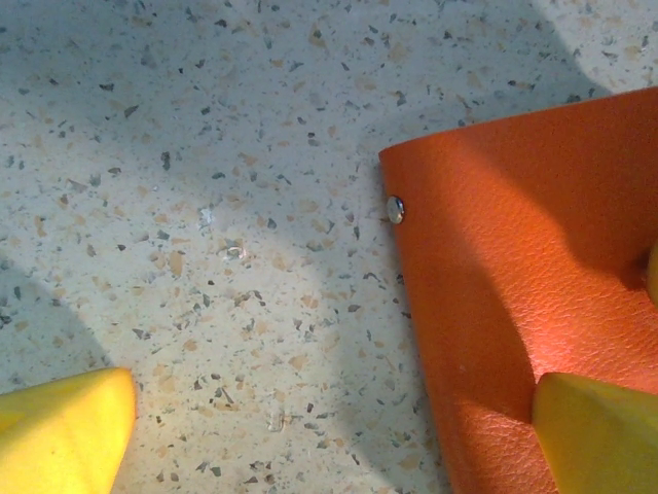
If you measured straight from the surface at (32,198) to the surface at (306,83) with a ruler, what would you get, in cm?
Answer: 7.0 cm
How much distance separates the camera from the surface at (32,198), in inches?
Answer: 3.7 in
